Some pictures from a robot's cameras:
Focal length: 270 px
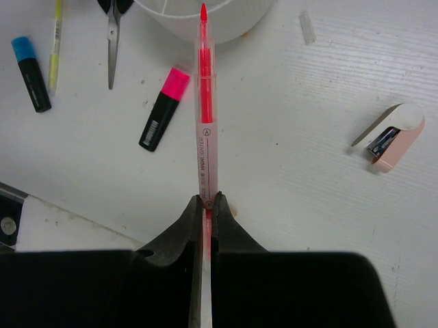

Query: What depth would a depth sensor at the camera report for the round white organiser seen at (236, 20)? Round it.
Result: 25 cm.
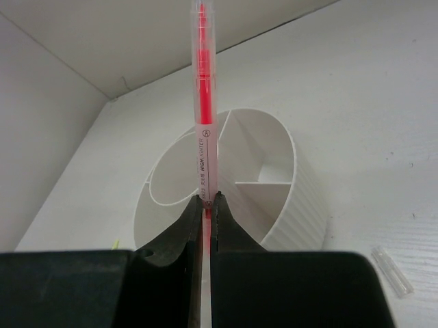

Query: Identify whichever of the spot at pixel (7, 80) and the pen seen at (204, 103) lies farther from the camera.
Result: The spot at pixel (7, 80).
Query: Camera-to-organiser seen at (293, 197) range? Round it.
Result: 16 cm.
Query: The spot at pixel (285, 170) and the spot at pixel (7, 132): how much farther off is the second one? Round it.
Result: 38 cm.
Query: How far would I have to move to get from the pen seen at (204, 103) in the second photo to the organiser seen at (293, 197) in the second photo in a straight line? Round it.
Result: 8 cm.
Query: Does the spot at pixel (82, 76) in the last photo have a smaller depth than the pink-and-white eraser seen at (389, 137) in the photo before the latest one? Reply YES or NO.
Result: NO.
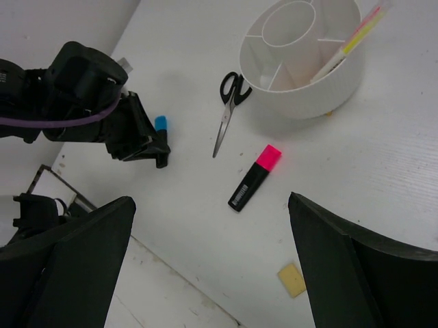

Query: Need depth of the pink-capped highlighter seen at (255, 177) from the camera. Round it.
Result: 38 cm.
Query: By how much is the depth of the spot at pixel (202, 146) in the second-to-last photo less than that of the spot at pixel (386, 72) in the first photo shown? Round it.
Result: 15 cm.
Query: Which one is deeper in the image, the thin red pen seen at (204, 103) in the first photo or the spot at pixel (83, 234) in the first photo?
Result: The spot at pixel (83, 234) in the first photo.
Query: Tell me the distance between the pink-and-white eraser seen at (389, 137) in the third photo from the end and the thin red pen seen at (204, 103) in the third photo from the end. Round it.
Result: 22 cm.
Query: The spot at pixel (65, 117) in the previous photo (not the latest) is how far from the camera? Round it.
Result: 73 cm.
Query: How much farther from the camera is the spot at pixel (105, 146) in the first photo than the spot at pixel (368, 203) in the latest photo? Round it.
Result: 6 cm.
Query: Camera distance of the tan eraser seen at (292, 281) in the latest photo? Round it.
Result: 32 cm.
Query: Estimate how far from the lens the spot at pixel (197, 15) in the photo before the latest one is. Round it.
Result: 10 cm.
